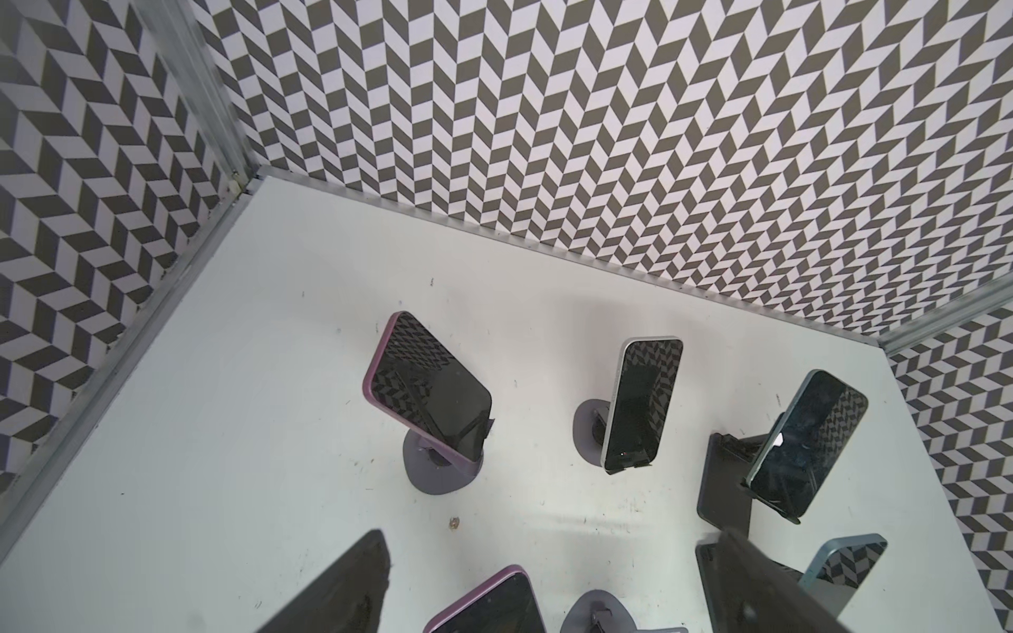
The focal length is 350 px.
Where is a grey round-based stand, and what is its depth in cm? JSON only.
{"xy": [589, 447], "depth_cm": 44.5}
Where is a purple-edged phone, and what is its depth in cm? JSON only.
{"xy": [417, 383], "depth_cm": 28.3}
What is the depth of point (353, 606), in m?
0.076
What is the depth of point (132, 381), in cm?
35.1
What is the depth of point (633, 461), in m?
0.401
